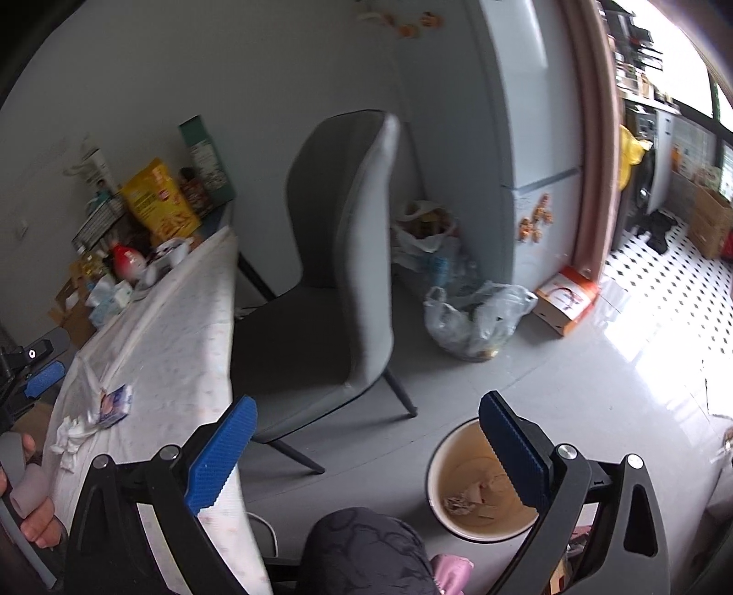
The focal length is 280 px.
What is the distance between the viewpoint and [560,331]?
92.0 cm

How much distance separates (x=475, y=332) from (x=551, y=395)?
0.366m

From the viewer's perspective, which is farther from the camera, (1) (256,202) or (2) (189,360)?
(1) (256,202)

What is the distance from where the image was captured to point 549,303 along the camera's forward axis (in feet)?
3.041

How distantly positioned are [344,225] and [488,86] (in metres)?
0.593

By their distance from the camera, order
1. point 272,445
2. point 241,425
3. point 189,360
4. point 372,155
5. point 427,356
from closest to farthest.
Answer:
point 241,425 < point 189,360 < point 372,155 < point 272,445 < point 427,356

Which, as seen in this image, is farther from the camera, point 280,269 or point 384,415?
point 280,269

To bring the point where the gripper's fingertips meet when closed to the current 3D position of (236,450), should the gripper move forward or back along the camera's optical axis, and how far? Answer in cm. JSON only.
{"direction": "back", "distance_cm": 4.3}

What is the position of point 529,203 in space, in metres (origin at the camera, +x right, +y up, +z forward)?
(0.500, 0.339, 0.713)

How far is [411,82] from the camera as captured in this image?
735mm

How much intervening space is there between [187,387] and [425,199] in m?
1.182

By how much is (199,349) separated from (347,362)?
1.125ft

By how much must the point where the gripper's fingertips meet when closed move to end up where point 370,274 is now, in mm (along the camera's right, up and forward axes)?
(5, 97, 308)

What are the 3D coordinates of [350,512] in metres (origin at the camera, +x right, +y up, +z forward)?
(-0.023, -0.286, 0.330)

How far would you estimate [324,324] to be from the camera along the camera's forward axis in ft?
2.342

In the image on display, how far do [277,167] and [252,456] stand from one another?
44.26 inches

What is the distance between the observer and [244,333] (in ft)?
2.580

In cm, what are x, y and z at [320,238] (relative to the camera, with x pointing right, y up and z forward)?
(-11.7, 19.3, 70.0)

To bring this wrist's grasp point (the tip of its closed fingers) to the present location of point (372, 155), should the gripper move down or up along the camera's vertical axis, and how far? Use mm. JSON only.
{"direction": "up", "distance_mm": 251}

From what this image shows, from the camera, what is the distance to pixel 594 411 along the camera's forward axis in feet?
2.241

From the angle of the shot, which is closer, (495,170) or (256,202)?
(495,170)

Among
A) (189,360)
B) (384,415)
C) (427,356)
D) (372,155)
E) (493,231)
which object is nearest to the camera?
(189,360)

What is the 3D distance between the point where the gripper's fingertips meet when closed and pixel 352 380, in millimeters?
460

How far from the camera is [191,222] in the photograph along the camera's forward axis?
2.425ft

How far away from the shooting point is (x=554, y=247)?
897mm

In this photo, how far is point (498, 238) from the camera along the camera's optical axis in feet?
2.786

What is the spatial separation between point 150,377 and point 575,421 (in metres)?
1.108
